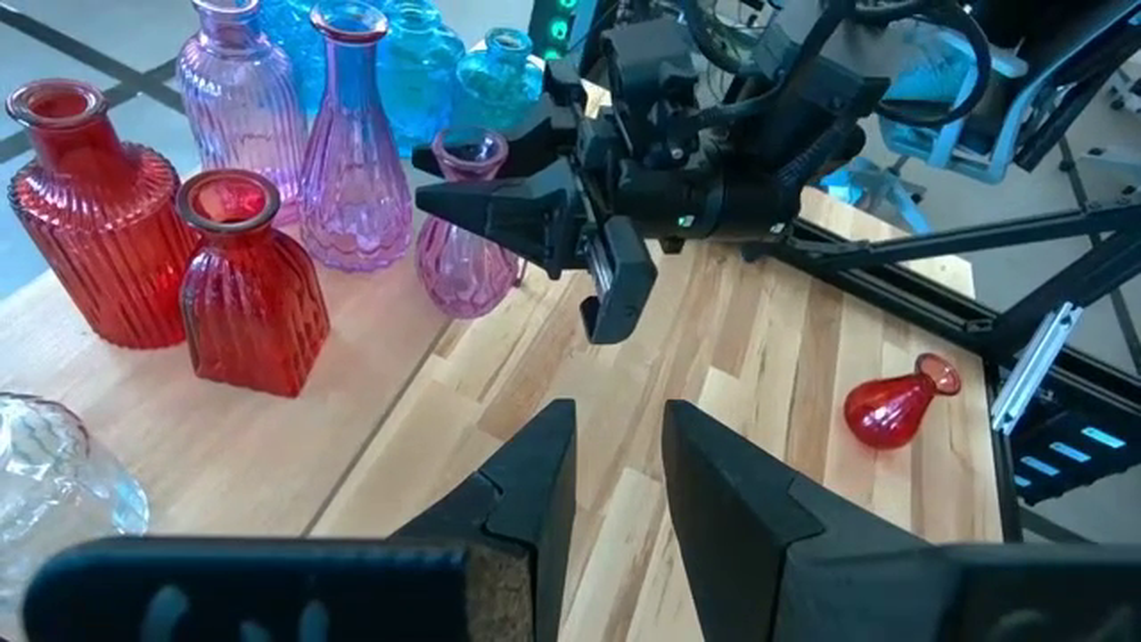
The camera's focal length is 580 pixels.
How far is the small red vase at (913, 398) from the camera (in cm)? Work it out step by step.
Physical size ~ 10.3 cm
Opposite edges: (852, 429), (958, 377)
Apparent size = sqrt((958 - 852)**2 + (429 - 377)**2) = 118 px
Depth = focal length * physical size / apparent size = 580 * 10.3 / 118 = 50.6 cm
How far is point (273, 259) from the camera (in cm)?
25.4
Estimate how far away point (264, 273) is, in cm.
24.9
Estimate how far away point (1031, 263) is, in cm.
199.0
